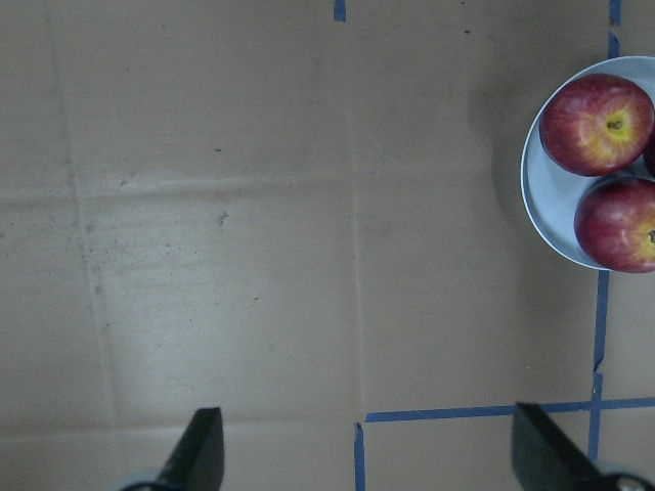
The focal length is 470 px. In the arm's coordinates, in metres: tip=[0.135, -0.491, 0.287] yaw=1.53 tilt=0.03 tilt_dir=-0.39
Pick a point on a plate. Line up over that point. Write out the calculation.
Plate: pixel (551, 189)
Going straight down, the gripper lands at: (346, 269)
Error right in the image ≈ 0.186 m
Error up in the image ≈ 0.073 m
Image right, in the arm's axes = (cos(yaw), sin(yaw)) = (cos(1.53), sin(1.53)) = (0.041, 0.999)
Image up, in the arm's axes = (-sin(yaw), cos(yaw)) = (-0.999, 0.041)
Move = error right × image right + error up × image up = 0.186 × (0.041, 0.999) + 0.073 × (-0.999, 0.041) = (-0.065, 0.189) m
Goal = tip + move = (0.135, -0.491) + (-0.065, 0.189) = (0.070, -0.302) m
Length of the move = √((-0.065)² + 0.189²) = 0.200 m
Lined up before moving (within 0.02 m)? 0.200 ≥ 0.02, so no
